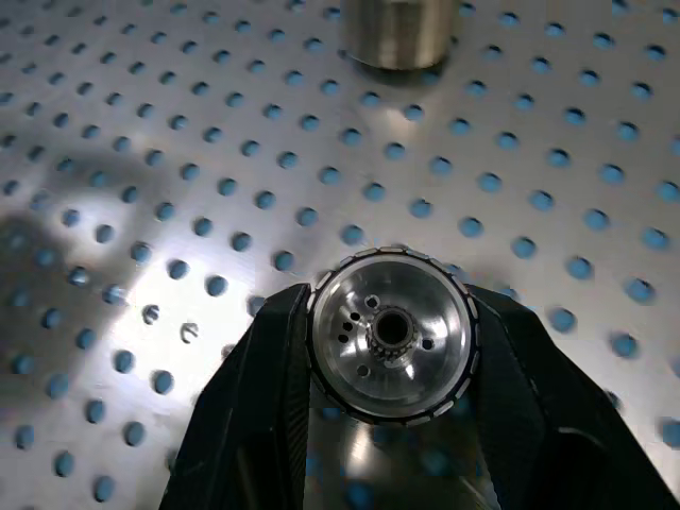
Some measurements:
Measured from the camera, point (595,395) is 2.5 inches away.
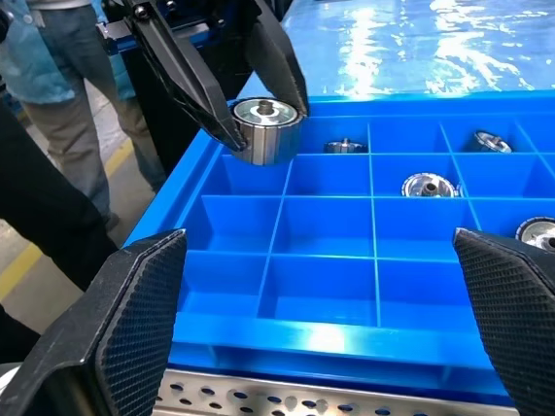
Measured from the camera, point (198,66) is 6.0 inches away.
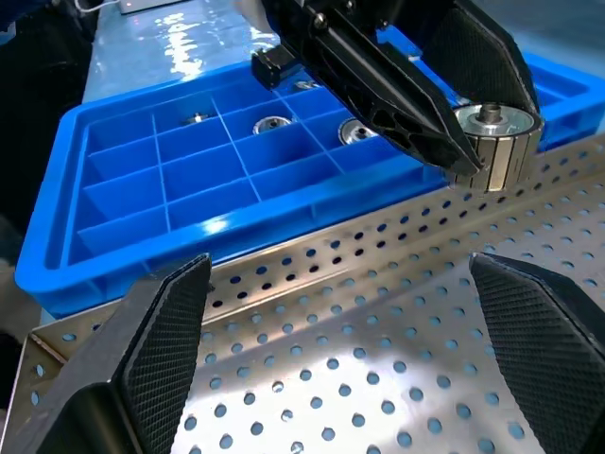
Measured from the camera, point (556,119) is 8.6 inches away.
